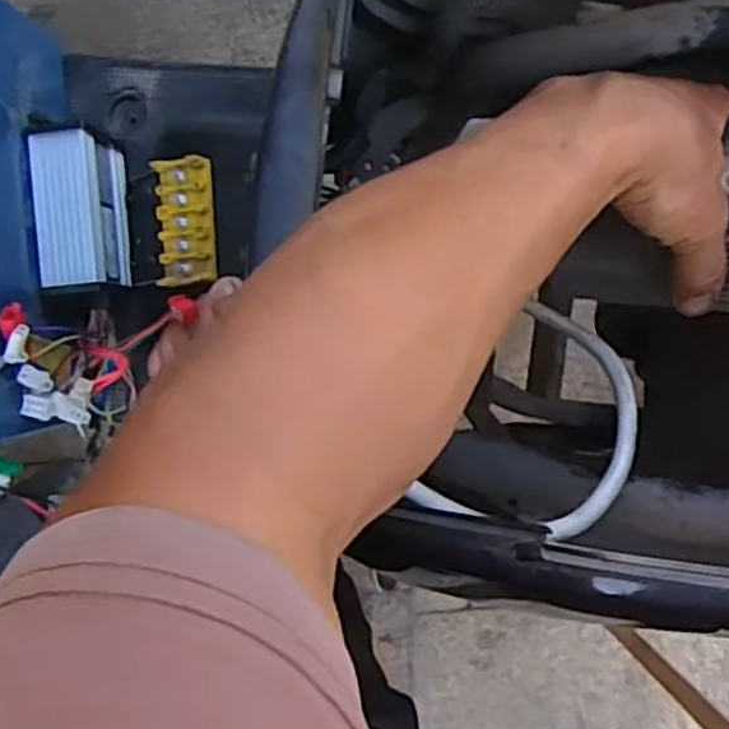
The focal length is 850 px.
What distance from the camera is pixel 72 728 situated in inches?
6.15

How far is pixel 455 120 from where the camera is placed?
0.509m

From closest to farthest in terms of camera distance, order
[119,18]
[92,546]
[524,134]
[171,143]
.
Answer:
[92,546] < [524,134] < [171,143] < [119,18]

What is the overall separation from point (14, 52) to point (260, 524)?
45.4cm

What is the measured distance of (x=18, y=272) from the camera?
519 millimetres

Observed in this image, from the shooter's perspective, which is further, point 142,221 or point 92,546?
point 142,221

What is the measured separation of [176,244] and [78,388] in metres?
0.116

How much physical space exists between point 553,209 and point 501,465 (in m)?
0.180

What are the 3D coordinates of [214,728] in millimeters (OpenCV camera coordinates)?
(-28, 68, 160)

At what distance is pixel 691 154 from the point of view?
1.079ft

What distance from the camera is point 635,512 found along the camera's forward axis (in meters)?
0.383

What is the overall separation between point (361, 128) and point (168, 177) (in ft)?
0.506

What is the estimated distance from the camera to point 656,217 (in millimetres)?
348

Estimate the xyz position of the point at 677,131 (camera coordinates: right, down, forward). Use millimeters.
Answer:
(117, -87, 321)

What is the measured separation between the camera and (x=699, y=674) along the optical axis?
0.972 meters

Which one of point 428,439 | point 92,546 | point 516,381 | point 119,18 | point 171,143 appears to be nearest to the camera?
point 92,546

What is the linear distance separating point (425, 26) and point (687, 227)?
0.203 m

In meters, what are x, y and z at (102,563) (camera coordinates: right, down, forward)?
(-0.055, 0.042, 0.179)

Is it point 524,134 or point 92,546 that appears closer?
point 92,546

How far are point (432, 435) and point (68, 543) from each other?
11.0 cm

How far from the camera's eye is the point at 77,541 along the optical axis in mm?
185

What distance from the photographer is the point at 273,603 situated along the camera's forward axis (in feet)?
0.594

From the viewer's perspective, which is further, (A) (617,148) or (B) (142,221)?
(B) (142,221)
